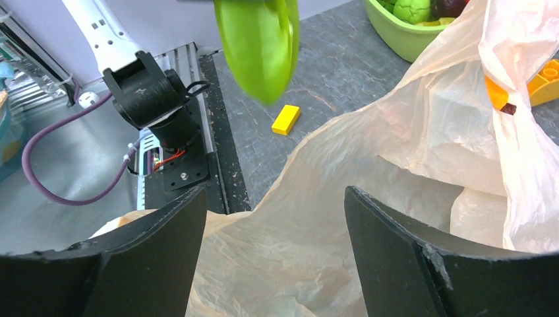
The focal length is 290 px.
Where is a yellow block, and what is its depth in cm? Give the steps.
Location: (286, 119)
Edges: (277, 134), (294, 105)
Size in pixels = √((294 - 277)² + (134 - 105)²) = 34 px
Actual size ≈ 5.4 cm
Distance from the camera = focal length × actual size / size in pixels = 290 × 5.4 / 34 = 46.1 cm
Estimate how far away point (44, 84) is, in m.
0.640
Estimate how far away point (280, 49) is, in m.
0.177
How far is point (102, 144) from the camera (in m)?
0.528
